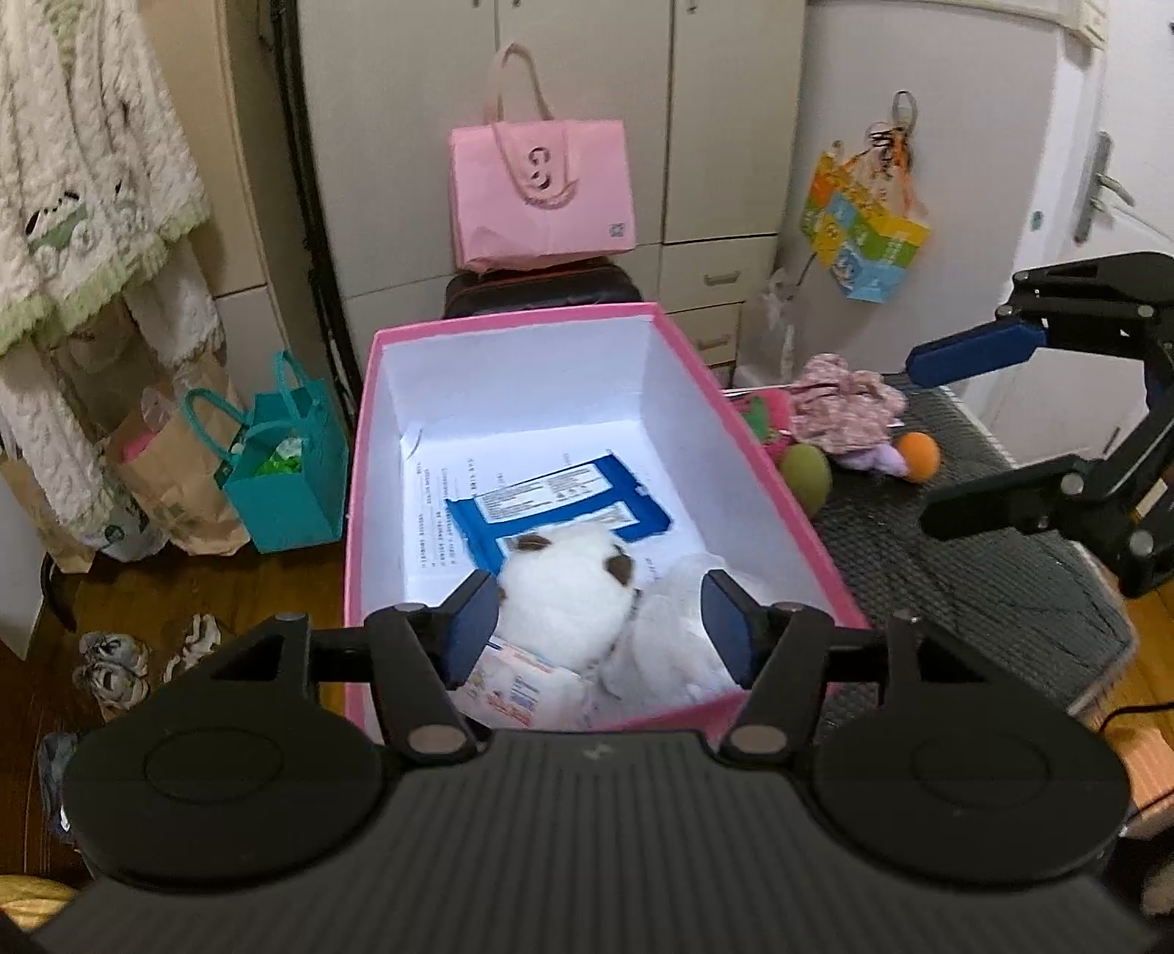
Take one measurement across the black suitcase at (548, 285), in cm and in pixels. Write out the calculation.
True size ~ 34.2 cm
Opposite edges: (446, 295), (630, 278)
Apparent size = sqrt((630 - 446)**2 + (295 - 278)**2) = 185 px
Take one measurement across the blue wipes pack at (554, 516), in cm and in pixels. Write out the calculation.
True size ~ 12.8 cm
Opposite edges: (466, 541), (647, 490)
Apparent size = sqrt((647 - 466)**2 + (541 - 490)**2) = 188 px
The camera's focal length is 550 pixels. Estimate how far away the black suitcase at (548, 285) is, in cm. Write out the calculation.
Depth = focal length * true size / apparent size = 550 * 34.2 / 185 = 101.7 cm
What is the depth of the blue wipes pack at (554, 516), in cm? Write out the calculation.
Depth = focal length * true size / apparent size = 550 * 12.8 / 188 = 37.4 cm
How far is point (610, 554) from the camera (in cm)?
26.8
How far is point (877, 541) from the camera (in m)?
0.367
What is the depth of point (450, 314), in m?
0.918
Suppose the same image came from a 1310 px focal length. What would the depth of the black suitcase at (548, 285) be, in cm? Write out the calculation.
Depth = focal length * true size / apparent size = 1310 * 34.2 / 185 = 242.2 cm
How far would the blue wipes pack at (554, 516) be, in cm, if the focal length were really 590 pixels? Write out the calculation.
Depth = focal length * true size / apparent size = 590 * 12.8 / 188 = 40.2 cm
